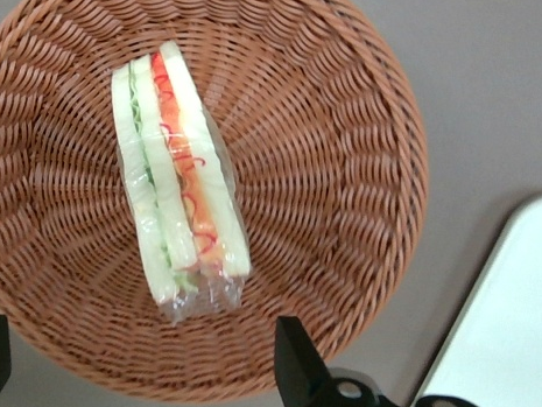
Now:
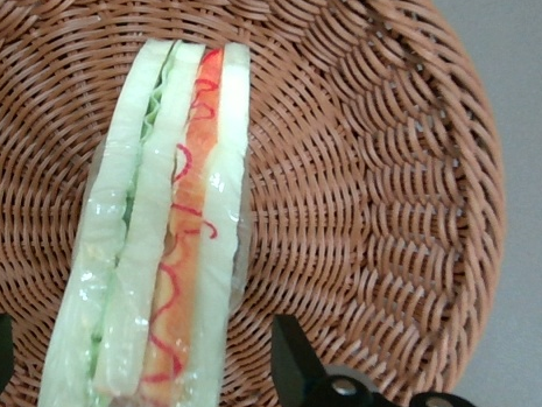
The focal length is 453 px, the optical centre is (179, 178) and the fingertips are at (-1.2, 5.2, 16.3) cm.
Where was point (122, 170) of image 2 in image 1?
[136, 156]
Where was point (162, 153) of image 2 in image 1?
[153, 134]
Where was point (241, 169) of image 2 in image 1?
[203, 118]
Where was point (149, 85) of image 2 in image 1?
[127, 99]
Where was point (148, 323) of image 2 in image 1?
[188, 227]
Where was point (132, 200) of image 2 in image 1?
[149, 168]
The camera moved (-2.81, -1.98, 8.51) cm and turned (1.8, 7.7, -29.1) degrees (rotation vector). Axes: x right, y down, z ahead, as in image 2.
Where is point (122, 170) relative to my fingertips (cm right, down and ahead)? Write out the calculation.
Same point in image 1: (136, 156)
Lens distortion: small
Without the rotation = (136, 156) rotated by (-1.8, -7.7, 29.1) degrees = (89, 136)
Shift in y = 136 - 170 = -34 px
Pixels from centre = 136 - 178 = -42 px
Depth = (focal length * move down - pixels from centre * move ahead) / shift = (453 * (-1.98) - (-42) * 8.51) / (-34) = (-896.94 - (-357.42)) / (-34) = -539.52 / (-34) = 15.9 cm
Right of the camera = (x - centre x) * depth / focal length = (122 - 179) * 15.9 / 453 = -2.0 cm
Down from the camera = (y - centre y) * depth / focal length = (170 - 178) * 15.9 / 453 = -0.3 cm
From the fingertips = (right, down, depth) - fingertips = (-2.0, -0.3, 15.9) - (-1.2, 5.2, 16.3) = (-0.8, -5.5, -0.4) cm
Would the fingertips close on that exact spot? no
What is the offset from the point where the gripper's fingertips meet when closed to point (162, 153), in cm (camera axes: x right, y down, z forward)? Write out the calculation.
Same point in image 1: (153, 134)
Lens distortion: small
Without the rotation = (153, 134) rotated by (-1.8, -7.7, 29.1) degrees = (115, 125)
Shift in x = 115 - 162 = -47 px
Pixels from centre = 115 - 179 = -64 px
Depth = (focal length * move right - pixels from centre * move ahead) / shift = (453 * (-2.81) - (-64) * 8.51) / (-47) = (-1272.93 - (-544.64)) / (-47) = -728.29 / (-47) = 15.5 cm
Right of the camera = (x - centre x) * depth / focal length = (162 - 179) * 15.5 / 453 = -0.6 cm
Down from the camera = (y - centre y) * depth / focal length = (153 - 178) * 15.5 / 453 = -0.9 cm
From the fingertips = (right, down, depth) - fingertips = (-0.6, -0.9, 15.5) - (-1.2, 5.2, 16.3) = (0.6, -6.1, -0.8) cm
Would the fingertips close on that exact spot? no
